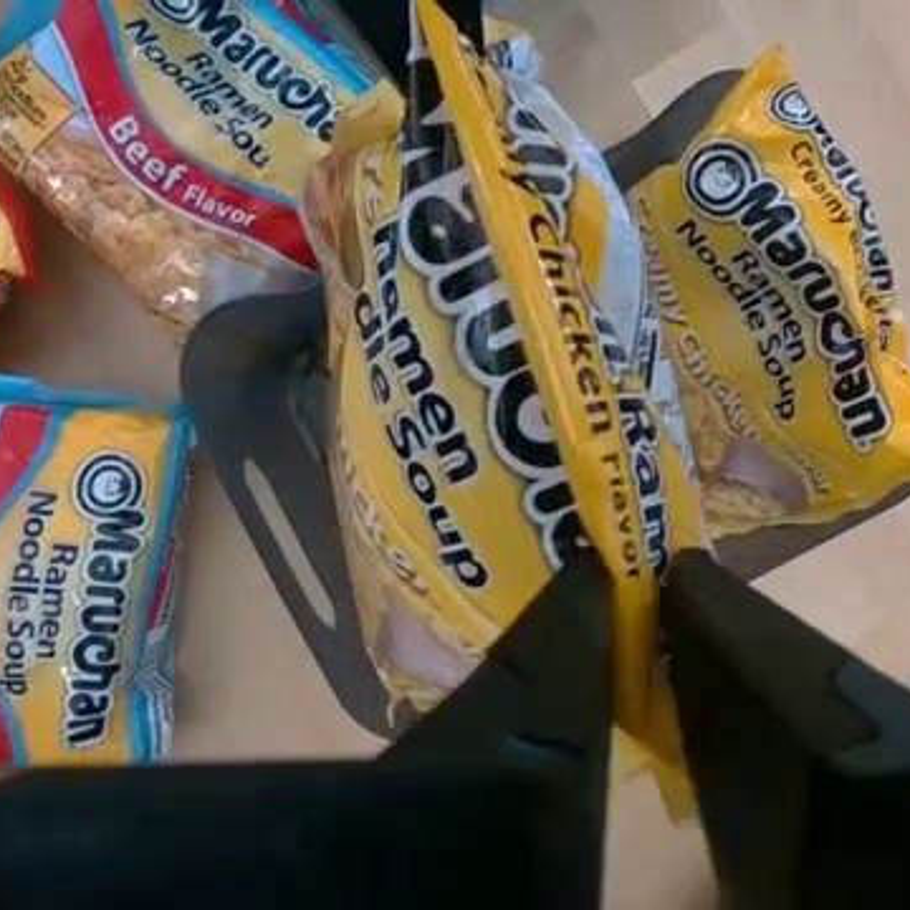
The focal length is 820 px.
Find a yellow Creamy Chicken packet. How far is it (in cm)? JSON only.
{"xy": [827, 420], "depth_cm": 23.1}
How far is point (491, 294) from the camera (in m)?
0.108
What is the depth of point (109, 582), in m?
0.264
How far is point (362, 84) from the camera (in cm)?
26.5
